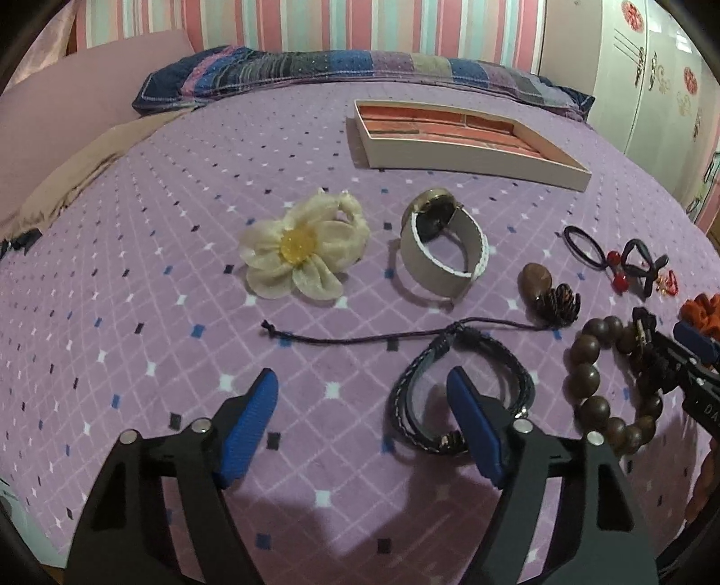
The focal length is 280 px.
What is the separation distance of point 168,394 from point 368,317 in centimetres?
11.8

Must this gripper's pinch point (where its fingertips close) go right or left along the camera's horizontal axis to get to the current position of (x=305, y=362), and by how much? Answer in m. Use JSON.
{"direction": "left", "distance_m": 0.026}

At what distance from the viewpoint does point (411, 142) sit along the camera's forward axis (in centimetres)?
25.0

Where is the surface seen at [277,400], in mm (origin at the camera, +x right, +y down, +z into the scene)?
(-37, 48, 115)

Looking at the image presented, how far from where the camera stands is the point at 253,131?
0.40 m

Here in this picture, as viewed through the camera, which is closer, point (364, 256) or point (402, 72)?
point (364, 256)

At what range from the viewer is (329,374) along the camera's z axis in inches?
5.04

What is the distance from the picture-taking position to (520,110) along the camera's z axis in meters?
0.68

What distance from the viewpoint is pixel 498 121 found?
1.387ft

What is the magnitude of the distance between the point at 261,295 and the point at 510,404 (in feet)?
0.48

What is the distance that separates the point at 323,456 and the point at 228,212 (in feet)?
0.67

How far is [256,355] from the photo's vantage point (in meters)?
0.13

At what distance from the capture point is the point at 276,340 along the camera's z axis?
0.14 m

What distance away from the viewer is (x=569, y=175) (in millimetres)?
272

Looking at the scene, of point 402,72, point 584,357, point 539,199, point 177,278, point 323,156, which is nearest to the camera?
point 584,357

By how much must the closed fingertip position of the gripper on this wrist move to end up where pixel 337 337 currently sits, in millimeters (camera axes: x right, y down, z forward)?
(-11, -13, 10)

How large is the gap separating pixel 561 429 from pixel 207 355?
0.629ft

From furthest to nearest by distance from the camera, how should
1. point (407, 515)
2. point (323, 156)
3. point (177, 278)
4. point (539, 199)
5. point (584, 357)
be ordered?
point (323, 156) > point (539, 199) > point (177, 278) > point (584, 357) > point (407, 515)

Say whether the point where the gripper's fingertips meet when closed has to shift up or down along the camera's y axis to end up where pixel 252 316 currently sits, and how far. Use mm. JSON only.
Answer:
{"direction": "up", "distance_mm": 23}

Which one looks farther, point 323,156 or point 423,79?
point 423,79

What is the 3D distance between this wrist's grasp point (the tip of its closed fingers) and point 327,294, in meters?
0.04

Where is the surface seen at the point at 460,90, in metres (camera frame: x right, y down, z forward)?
(0.401, -0.820, 0.833)

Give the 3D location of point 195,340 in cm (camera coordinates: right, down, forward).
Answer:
(-9.2, 2.5, 13.4)

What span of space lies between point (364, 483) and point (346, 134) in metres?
0.41

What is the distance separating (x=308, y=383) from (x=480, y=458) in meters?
0.08

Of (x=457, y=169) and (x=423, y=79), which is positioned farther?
(x=423, y=79)

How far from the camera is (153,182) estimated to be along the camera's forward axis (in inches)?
11.42
